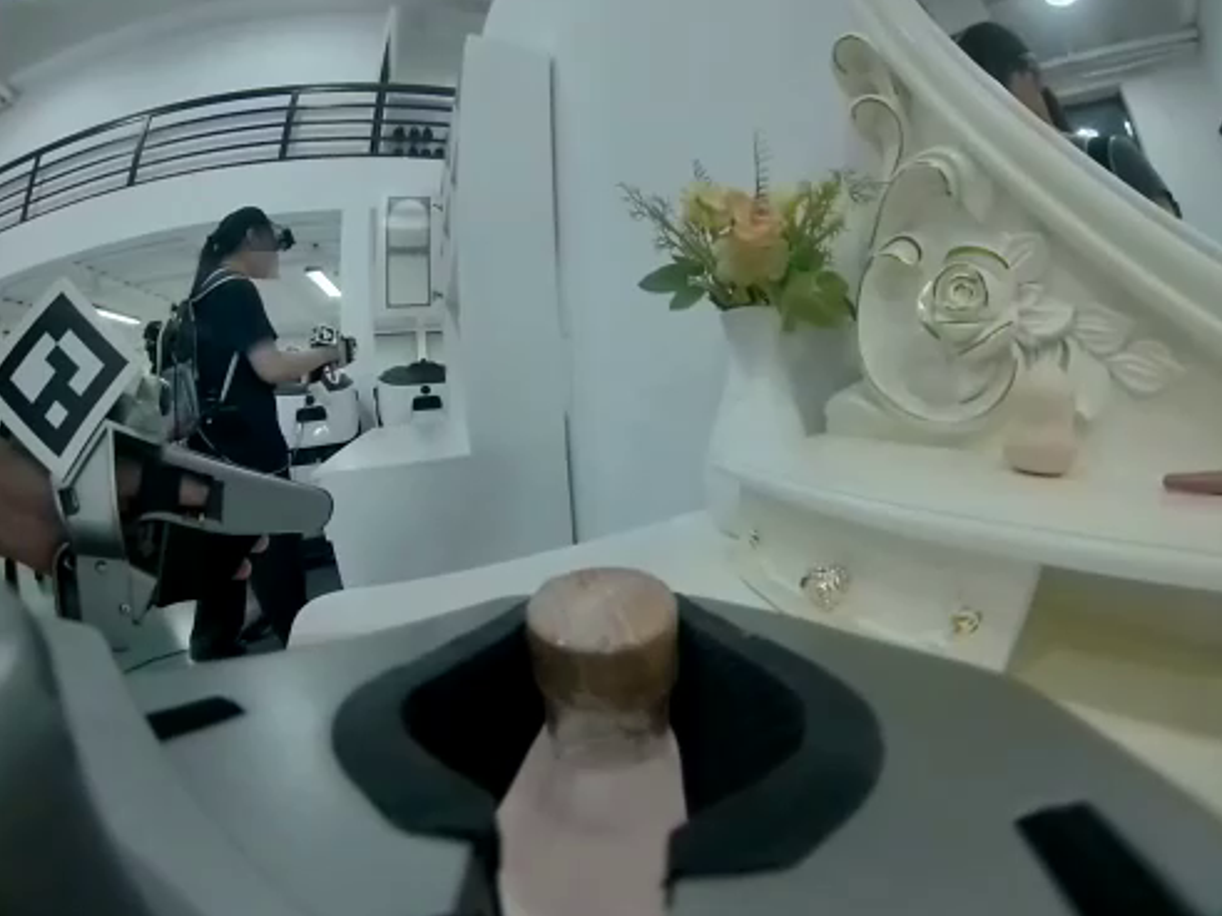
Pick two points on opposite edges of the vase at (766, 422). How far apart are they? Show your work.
Physical size ≈ 7.3 cm
Endpoints: (719, 417), (803, 426)
Size in the image = √((803 − 719)² + (426 − 417)²) = 84 px
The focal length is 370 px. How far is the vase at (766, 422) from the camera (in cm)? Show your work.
Depth = focal length × physical size ÷ size in the image = 370 × 7.3 ÷ 84 = 32.2 cm
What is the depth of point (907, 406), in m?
0.220
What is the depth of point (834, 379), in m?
0.298
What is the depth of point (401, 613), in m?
0.221
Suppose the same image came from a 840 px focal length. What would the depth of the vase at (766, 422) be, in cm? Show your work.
Depth = focal length × physical size ÷ size in the image = 840 × 7.3 ÷ 84 = 73.0 cm
